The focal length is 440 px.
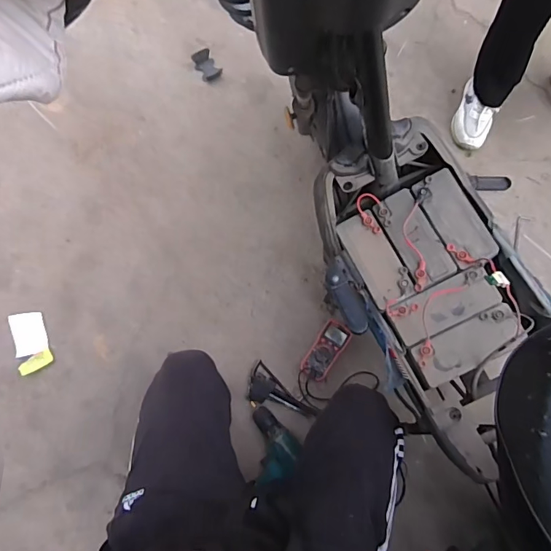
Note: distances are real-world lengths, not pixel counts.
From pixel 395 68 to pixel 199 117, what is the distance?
0.577 m

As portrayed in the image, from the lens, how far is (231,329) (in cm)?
102.2

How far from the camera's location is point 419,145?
0.742 metres

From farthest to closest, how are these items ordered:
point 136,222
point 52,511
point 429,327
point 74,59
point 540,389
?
point 74,59 → point 136,222 → point 52,511 → point 429,327 → point 540,389

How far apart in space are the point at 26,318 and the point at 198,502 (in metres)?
0.661

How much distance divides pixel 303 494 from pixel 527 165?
39.55 inches

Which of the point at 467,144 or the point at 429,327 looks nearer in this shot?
the point at 429,327

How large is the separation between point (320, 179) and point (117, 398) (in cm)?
63.9

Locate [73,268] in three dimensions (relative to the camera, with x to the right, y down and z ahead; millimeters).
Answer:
(-478, -16, 1056)

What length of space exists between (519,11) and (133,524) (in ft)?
4.001

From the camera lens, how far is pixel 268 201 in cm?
112.7

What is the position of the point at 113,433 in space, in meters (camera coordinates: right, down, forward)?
(-0.345, 0.339, 0.933)

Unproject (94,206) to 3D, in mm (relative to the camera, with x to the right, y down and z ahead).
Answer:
(-453, -173, 1122)

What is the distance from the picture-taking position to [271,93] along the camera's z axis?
3.989 feet

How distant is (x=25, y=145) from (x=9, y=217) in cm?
22.4

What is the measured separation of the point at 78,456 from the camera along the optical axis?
915 millimetres

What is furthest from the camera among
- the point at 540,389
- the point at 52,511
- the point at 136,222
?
the point at 136,222

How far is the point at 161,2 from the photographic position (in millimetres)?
1434

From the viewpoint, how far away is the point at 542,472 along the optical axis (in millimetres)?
319

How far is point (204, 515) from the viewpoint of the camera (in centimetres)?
57.4

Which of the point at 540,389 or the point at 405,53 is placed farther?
the point at 405,53

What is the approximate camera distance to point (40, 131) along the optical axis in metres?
1.200

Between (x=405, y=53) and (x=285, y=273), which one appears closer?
(x=285, y=273)
